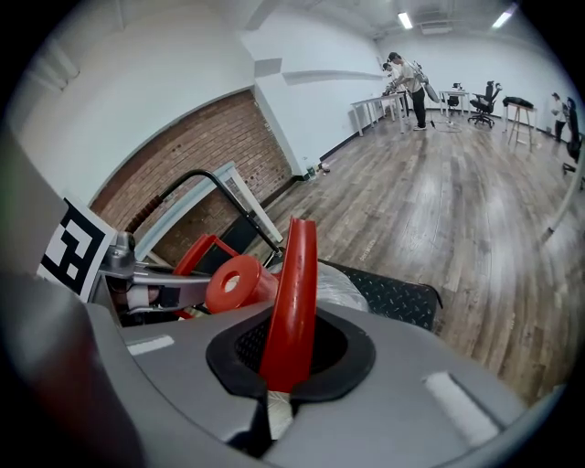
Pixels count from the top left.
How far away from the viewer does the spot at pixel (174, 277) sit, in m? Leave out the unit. 0.1
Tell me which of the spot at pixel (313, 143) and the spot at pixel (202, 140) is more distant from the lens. spot at pixel (313, 143)
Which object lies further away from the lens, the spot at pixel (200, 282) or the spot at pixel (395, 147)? spot at pixel (395, 147)
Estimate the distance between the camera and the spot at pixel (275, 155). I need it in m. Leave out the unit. 1.7
